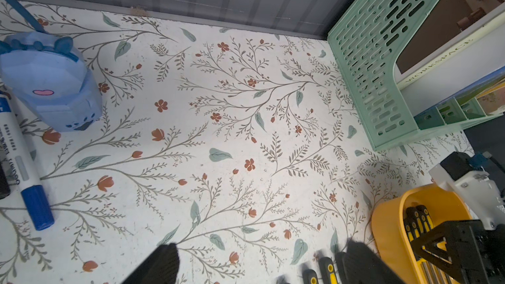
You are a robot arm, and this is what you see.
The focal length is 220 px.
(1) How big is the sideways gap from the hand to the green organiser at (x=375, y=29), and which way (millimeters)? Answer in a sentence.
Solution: I'd say 201 mm right.
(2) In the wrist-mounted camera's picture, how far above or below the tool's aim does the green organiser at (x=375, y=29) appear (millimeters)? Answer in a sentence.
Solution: That's 57 mm up, gripper frame.
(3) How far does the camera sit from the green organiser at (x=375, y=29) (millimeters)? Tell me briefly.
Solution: Maybe 383 mm.
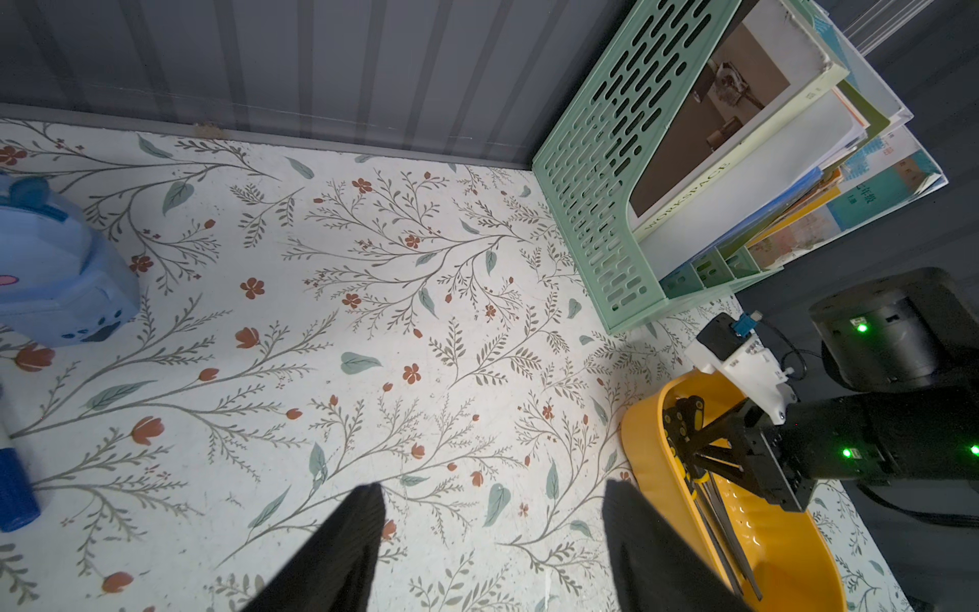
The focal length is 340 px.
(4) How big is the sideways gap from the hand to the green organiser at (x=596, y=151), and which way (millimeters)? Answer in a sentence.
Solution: I'd say 124 mm right.
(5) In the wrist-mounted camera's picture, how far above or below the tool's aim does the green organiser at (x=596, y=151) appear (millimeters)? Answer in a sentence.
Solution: That's 58 mm up, gripper frame.
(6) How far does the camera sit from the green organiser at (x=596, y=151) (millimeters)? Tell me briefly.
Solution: Maybe 392 mm.
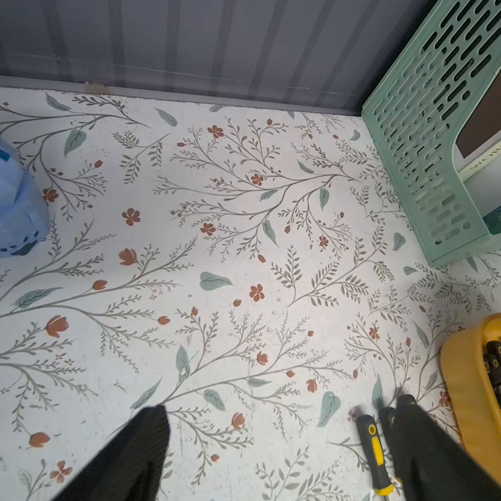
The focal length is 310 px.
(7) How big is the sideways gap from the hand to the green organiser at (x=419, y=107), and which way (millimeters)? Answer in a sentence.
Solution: I'd say 182 mm right.
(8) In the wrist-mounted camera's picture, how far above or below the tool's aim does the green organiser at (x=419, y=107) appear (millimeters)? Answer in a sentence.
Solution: That's 58 mm up, gripper frame.
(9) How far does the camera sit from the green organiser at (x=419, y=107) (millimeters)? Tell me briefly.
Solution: Maybe 391 mm.
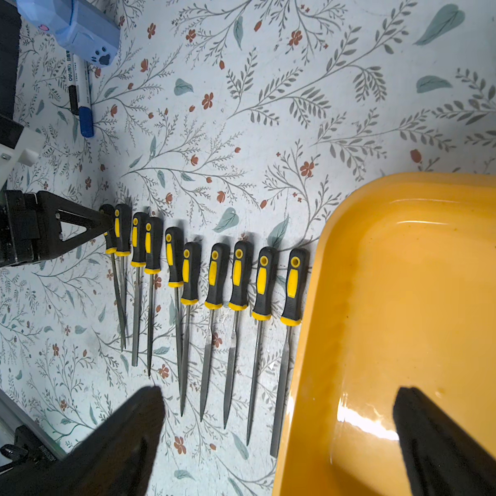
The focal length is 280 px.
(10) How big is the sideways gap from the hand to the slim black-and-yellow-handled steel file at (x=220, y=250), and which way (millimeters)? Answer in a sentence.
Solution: I'd say 62 mm left.
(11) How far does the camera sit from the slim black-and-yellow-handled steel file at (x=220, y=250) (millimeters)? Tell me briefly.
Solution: Maybe 272 mm.
